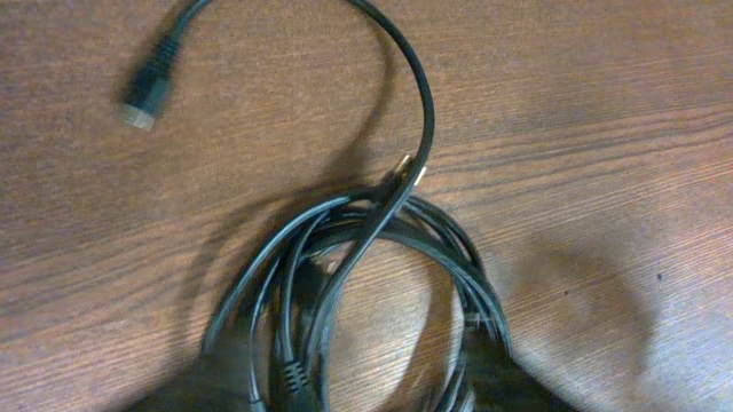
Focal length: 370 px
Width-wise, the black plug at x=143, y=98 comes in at 16 mm.
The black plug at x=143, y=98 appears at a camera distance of 177 mm.
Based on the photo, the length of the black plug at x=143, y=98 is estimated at 46 mm.
